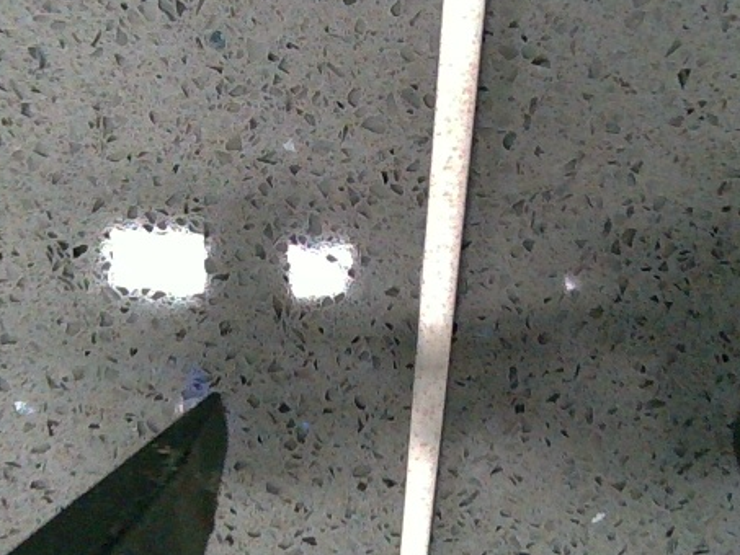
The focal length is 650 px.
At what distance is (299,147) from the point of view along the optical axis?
119 mm

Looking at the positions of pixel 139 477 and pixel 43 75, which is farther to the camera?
pixel 43 75

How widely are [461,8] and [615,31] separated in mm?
28

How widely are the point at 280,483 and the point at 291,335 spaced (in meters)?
0.033

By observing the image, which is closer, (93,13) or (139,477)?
(139,477)

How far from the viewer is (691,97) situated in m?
0.114

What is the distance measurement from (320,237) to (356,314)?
16 mm

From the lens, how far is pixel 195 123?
0.391 ft

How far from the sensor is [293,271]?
12.5 centimetres

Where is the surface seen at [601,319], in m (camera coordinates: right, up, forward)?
(0.045, -0.008, 0.125)

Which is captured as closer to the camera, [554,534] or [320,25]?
[320,25]

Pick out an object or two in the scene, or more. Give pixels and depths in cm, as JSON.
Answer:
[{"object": "chopstick", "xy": [446, 195], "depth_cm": 11.9}]

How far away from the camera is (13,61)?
118 millimetres

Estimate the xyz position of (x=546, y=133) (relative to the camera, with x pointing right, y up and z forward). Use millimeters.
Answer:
(32, 26, 116)

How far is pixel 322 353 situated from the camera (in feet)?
0.423

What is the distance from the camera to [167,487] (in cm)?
7.9

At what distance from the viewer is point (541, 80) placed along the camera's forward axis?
11.4 cm
